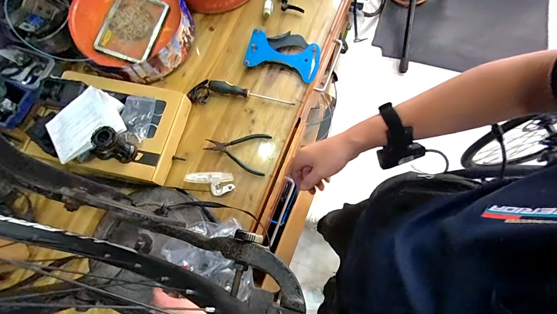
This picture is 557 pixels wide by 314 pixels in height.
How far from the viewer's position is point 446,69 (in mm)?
1703

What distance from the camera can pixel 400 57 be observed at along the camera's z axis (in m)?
1.688

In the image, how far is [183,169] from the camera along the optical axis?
2.158 feet

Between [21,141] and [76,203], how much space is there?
1.927ft

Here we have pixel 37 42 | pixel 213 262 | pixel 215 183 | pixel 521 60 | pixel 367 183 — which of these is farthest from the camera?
pixel 367 183

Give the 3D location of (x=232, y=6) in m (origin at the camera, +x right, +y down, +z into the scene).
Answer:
(-0.133, -0.430, 0.789)

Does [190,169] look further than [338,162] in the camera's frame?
Yes

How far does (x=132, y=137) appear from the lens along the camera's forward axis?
2.046ft

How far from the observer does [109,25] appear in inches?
27.07

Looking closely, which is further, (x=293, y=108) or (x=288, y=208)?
(x=288, y=208)

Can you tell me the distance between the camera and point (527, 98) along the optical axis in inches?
13.30

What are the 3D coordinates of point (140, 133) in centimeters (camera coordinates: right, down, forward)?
(-31.5, -5.4, 62.8)

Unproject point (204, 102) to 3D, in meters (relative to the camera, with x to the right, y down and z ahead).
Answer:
(-0.192, -0.142, 0.712)

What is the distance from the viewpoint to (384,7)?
186.1 centimetres

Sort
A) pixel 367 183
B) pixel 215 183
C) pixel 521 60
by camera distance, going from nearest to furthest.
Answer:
pixel 521 60 → pixel 215 183 → pixel 367 183

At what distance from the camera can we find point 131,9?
71.2cm

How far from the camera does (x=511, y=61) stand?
0.337m

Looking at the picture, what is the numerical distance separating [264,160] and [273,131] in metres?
0.077

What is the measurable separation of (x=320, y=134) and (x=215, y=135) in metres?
0.553

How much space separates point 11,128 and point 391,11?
2073 millimetres

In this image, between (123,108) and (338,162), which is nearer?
(338,162)

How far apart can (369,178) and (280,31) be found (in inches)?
27.40

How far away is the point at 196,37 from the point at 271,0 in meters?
0.237
